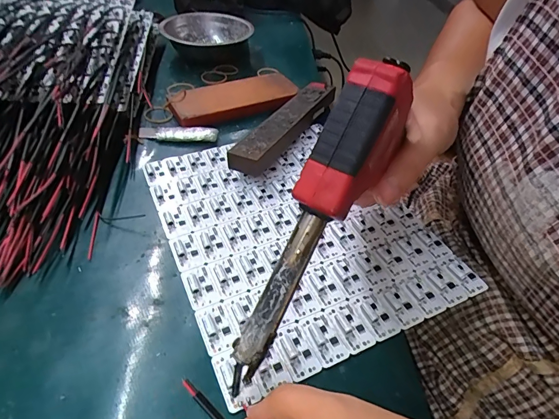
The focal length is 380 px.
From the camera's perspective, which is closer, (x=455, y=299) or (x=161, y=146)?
(x=455, y=299)

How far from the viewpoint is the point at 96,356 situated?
9.01 inches

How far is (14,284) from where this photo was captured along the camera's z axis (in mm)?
262

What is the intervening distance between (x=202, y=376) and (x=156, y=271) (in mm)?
86

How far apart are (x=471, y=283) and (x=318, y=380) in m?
0.136

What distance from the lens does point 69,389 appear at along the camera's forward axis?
21.5cm

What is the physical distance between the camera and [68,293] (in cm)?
26.2

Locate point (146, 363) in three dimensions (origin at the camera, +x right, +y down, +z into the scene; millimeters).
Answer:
(-80, 93, 227)

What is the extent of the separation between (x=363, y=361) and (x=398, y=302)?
0.169 feet

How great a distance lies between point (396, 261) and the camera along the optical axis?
29.1cm

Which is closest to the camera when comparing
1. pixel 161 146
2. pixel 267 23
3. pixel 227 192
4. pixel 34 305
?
pixel 34 305

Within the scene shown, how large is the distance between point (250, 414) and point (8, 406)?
0.440 ft

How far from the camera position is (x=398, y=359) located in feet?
0.776

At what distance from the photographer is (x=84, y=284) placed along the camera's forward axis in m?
0.267

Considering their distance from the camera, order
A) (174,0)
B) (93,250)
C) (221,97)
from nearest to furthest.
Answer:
(93,250), (221,97), (174,0)

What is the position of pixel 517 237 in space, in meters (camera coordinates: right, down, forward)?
(0.146, 0.018, 0.232)

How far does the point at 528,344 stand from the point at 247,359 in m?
0.204

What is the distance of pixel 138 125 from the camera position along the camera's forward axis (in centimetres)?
40.7

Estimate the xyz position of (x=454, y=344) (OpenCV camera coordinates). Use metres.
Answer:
(0.146, 0.112, 0.315)

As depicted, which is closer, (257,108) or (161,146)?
(161,146)

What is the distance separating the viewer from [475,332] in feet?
0.952

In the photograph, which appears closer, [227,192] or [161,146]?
[227,192]

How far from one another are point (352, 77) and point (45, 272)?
0.811 feet
